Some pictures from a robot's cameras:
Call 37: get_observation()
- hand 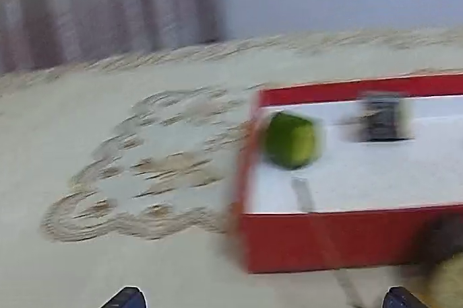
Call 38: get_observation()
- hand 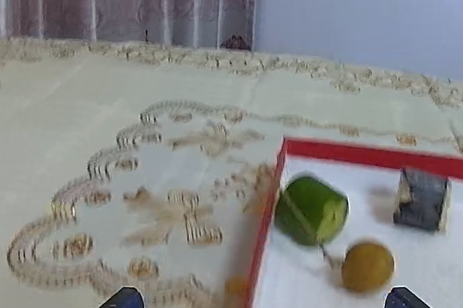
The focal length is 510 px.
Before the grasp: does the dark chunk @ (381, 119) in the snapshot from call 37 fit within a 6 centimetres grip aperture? Yep.
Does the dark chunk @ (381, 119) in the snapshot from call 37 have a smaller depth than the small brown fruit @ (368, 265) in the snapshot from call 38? Nope.
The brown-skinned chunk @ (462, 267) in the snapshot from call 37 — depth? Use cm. 19.3 centimetres.
